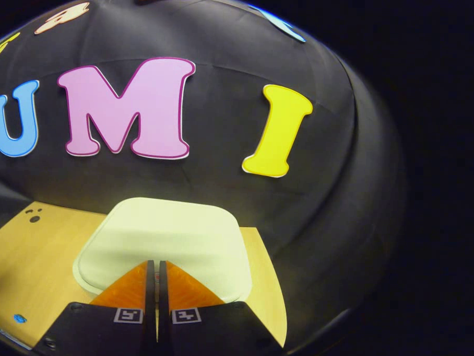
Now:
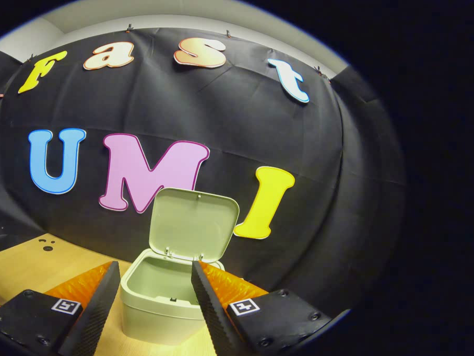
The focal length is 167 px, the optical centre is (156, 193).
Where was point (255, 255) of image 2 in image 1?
[269, 199]
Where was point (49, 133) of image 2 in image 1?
[4, 97]
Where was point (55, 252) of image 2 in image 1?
[42, 221]
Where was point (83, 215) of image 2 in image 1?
[59, 172]
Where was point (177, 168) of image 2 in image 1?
[154, 89]
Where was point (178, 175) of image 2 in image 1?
[156, 97]
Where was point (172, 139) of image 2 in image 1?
[142, 58]
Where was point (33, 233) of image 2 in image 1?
[19, 206]
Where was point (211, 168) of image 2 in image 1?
[200, 85]
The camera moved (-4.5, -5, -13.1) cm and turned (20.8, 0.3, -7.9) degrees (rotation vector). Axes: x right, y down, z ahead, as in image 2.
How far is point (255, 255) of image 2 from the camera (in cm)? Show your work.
In image 1: (269, 199)
Lens distortion: too large to triangulate
Depth by eye ≈ 54.7 cm
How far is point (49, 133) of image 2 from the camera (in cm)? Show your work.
In image 1: (4, 97)
Lens distortion: too large to triangulate
Depth by eye ≈ 53.5 cm
